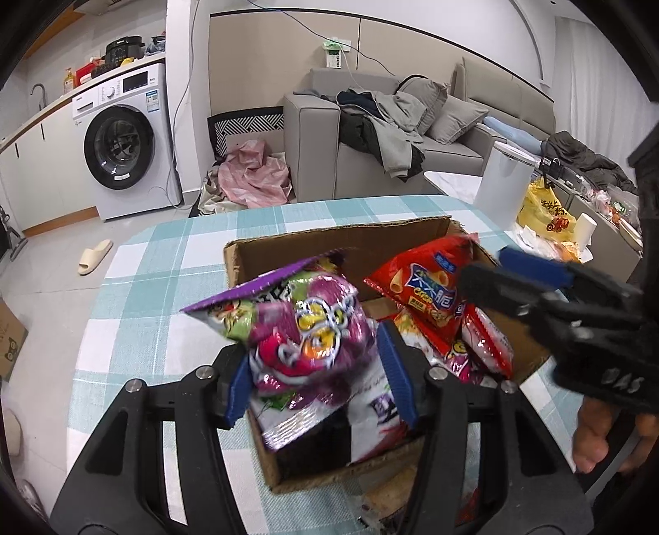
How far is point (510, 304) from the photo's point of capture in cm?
9.1

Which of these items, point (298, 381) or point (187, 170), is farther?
point (187, 170)

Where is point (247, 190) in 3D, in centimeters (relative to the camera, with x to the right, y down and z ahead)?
(-41.3, -37.3, 131.9)

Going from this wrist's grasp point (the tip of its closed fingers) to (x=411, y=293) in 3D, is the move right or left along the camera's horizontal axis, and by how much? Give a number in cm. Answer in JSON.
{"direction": "right", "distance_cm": 5.9}

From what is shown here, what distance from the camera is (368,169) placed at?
1184mm

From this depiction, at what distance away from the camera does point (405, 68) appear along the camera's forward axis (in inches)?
58.71

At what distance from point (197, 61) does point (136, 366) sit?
4.945 ft

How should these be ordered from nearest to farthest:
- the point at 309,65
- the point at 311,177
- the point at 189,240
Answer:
1. the point at 189,240
2. the point at 311,177
3. the point at 309,65

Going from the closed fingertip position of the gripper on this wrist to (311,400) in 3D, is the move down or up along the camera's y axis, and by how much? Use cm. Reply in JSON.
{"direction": "down", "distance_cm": 3.2}

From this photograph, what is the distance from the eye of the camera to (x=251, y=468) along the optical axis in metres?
0.137

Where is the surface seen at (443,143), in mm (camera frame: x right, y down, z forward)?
(767, -731, 1351)

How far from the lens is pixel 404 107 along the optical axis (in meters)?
1.226

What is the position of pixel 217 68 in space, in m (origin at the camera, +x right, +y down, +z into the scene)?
(-0.720, -1.304, 1.268)

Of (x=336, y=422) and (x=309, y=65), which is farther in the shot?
(x=309, y=65)

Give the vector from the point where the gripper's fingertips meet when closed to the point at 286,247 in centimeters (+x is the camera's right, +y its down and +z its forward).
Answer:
(-2.6, -4.3, 5.2)

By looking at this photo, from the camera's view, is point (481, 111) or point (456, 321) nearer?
point (456, 321)

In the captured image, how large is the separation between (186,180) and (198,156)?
15.4cm

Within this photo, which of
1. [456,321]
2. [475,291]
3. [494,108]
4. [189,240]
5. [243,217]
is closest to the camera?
[475,291]

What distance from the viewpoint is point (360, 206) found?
0.433m

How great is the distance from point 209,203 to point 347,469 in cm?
136.5

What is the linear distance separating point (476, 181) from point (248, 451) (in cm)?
110.7

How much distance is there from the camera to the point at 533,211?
0.591 meters

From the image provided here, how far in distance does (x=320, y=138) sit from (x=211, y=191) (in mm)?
672

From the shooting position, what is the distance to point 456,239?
0.158 m

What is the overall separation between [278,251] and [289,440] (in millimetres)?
128

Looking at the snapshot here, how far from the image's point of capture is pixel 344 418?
0.364ft

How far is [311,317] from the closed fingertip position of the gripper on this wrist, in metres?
0.028
